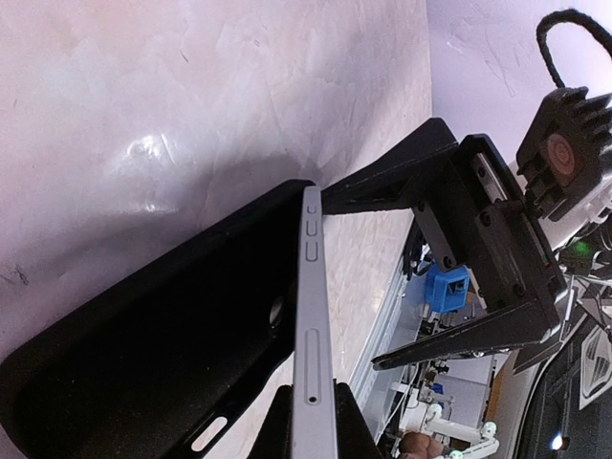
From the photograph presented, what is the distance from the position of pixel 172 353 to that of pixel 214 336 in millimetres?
17

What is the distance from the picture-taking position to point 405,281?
495 millimetres

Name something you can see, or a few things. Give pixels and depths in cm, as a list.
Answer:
- black phone case [143, 354]: 8.6 cm
- grey-edged phone [312, 325]: 8.7 cm

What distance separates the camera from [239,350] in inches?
4.66

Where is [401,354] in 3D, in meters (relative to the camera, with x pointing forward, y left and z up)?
(0.132, -0.040, -0.052)

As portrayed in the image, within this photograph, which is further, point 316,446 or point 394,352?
point 394,352

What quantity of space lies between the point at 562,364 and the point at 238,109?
17.597ft

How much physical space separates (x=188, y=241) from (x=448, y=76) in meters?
0.601

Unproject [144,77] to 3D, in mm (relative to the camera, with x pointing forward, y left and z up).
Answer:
(77, 43, 41)

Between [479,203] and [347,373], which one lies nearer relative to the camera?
[479,203]

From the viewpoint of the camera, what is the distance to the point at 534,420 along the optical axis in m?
3.445

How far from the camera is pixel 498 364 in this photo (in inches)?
126.85

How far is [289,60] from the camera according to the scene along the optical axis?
0.135 m

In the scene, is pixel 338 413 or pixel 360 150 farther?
pixel 360 150

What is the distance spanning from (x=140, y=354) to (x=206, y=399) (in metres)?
0.033

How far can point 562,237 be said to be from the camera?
135 mm

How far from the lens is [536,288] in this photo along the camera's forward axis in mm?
129

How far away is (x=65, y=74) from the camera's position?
0.057m
